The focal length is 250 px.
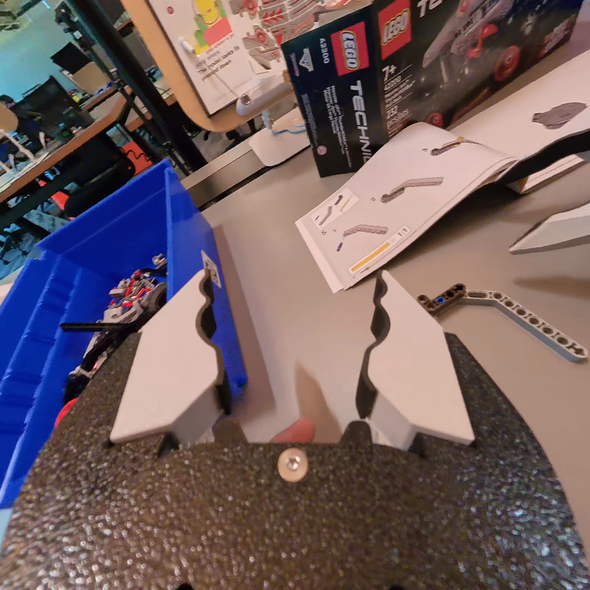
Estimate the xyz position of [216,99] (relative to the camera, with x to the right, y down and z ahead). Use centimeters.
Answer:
(-9.8, -24.4, 30.9)

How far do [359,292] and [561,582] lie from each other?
190 mm

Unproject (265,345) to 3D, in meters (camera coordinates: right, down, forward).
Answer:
(-0.027, 0.047, 0.231)

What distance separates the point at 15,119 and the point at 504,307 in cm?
202.2

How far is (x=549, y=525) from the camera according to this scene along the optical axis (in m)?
0.045

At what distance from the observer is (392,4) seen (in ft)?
0.641

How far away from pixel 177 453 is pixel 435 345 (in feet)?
0.264

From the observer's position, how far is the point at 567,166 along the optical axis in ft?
0.671

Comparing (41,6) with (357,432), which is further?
(41,6)

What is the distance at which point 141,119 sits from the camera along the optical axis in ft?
3.918

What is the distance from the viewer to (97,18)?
48.5 cm

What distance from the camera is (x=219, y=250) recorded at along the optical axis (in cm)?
34.3

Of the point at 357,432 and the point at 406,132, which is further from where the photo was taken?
the point at 406,132

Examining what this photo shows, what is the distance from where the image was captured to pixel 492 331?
166 millimetres

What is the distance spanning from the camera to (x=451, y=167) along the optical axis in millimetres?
209

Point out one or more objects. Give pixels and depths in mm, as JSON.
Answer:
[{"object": "bent grey beam", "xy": [523, 322], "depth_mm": 158}, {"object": "open instruction booklet", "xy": [399, 198], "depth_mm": 235}, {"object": "black lego box", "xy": [415, 73], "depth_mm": 237}, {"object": "short black beam", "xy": [442, 298], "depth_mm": 176}]

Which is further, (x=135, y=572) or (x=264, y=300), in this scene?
(x=264, y=300)

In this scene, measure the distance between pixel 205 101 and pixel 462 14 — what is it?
27.8cm
